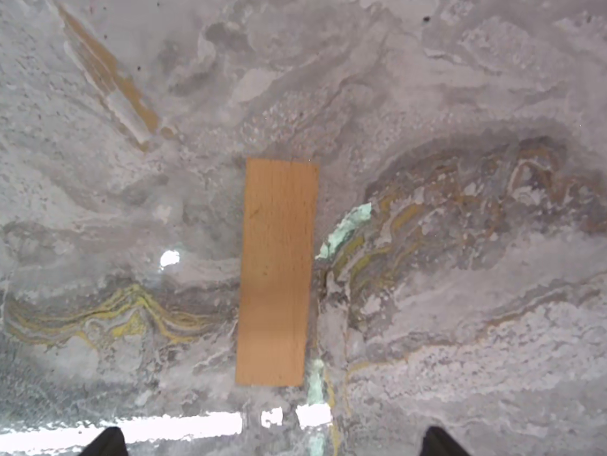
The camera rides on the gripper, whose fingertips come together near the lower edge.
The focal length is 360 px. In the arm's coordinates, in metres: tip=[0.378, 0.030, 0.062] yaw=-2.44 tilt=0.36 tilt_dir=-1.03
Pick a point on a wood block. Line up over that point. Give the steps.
Wood block: at (280, 194)
Spot straight below the gripper: (264, 384)
Error right in the image: about 0.005 m
Error up in the image: about 0.063 m
Image right, in the arm's axes = (cos(yaw), sin(yaw)) = (cos(-2.44), sin(-2.44)) = (-0.764, -0.645)
Image up, in the arm's axes = (-sin(yaw), cos(yaw)) = (0.645, -0.764)
Move = error right * image right + error up * image up = 0.005 * (-0.764, -0.645) + 0.063 * (0.645, -0.764) = (0.037, -0.051) m
New position = tip + move = (0.378, 0.030) + (0.037, -0.051) = (0.415, -0.021) m
Distance to move = sqrt(0.037^2 + (-0.051)^2) = 0.063 m
Lined up before the move (within 0.02 m)? 0.063 >= 0.02, so no
